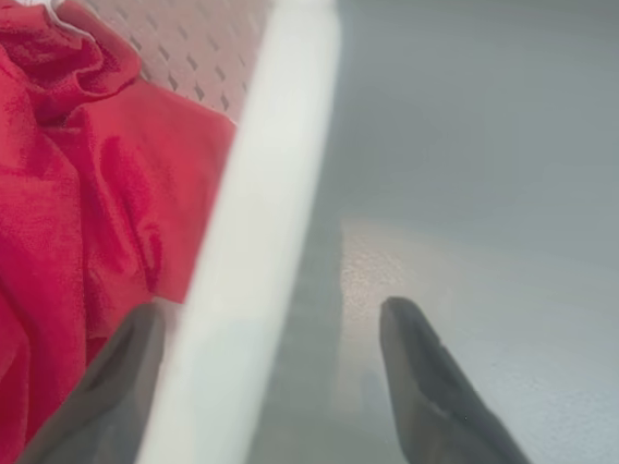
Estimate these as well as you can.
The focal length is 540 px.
### How far is point <482, 297> from me, looking through this camera, in millimeters? Leave out the unit.
175

### Is point <596, 417> at a shallower depth than point <408, 350>?
no

### What's the distance from my viewpoint to point <154, 76>, in millimeters? Leave out the unit.
180

### Which is the closer of the two, point <39, 226> or point <473, 331>?
point <39, 226>

### How far does the camera sit from point <405, 28>, in millimeters? Leave out the unit.
188

### how far is point <482, 297> from point <39, 226> in real life
In millimeters, please. Leave out the unit.
136

### Please give distance of point <154, 76> from point <405, 28>. In millimeters, please. Leave out the unit.
86

